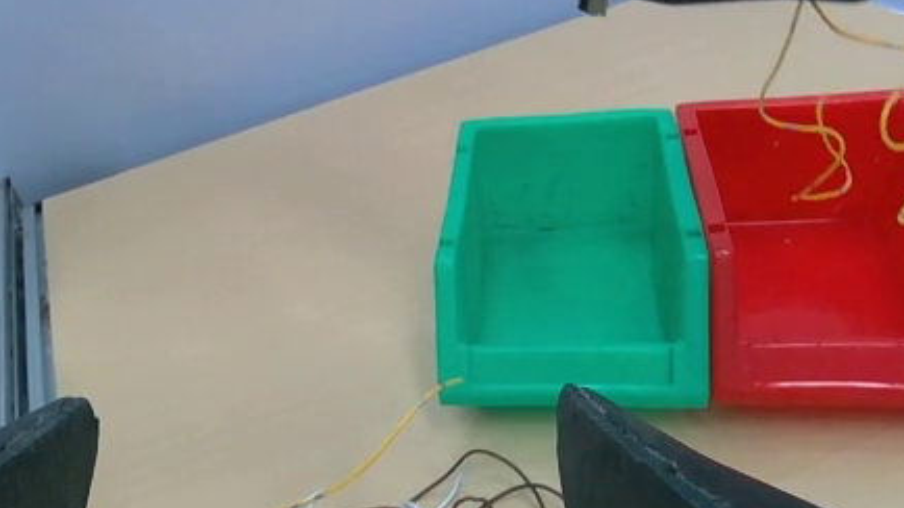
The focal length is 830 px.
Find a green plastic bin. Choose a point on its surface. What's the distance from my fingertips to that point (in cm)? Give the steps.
Where the fingertips would meet: at (323, 412), depth ≈ 14.9 cm
Green plastic bin: at (571, 257), depth ≈ 49.1 cm
Ahead = object depth − fingertip depth = 49.1 − 14.9 = 34.2 cm
Right of the fingertips ≈ 13.6 cm
Down from the fingertips ≈ -4.8 cm
Total distance = √(ahead² + right² + down²) = √(34.2² + 13.6² + (-4.8)²) = 37.1 cm
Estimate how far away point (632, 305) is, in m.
0.450
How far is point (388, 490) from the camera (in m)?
0.391
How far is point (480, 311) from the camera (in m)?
0.456
